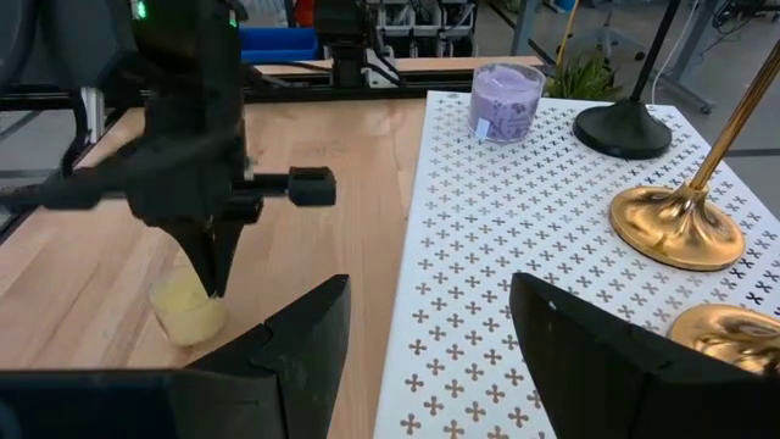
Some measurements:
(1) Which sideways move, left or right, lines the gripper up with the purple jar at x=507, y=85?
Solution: right
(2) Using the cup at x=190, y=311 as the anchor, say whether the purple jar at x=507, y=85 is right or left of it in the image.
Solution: right
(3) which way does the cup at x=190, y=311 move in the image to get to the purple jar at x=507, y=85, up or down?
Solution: up
